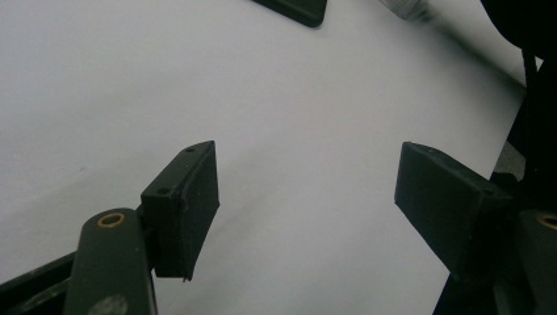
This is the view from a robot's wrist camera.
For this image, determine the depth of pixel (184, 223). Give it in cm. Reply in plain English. The estimated depth of pixel (184, 223) from the camera is 7.2 cm.
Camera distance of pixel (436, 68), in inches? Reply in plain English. Pixel (436, 68) appears at a camera distance of 12.1 in.
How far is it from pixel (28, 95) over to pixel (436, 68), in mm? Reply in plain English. A straight line from pixel (28, 95) to pixel (436, 68) would be 347 mm long.
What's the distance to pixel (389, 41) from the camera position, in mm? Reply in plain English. The camera is separated from pixel (389, 41) by 300 mm.
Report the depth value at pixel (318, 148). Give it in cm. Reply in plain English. Along the camera's viewing axis, pixel (318, 148) is 19.8 cm out.
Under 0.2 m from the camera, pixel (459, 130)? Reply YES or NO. NO
